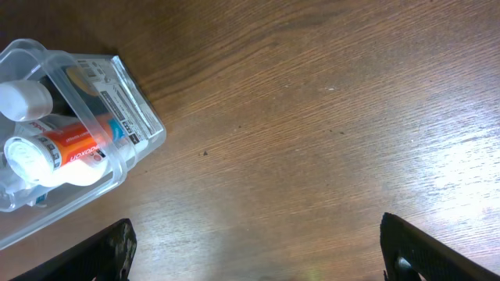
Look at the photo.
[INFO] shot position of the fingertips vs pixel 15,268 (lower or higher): higher
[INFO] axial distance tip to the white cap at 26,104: 11 cm
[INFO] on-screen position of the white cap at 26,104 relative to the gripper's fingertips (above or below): above
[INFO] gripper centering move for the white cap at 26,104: 16 cm left, 2 cm up
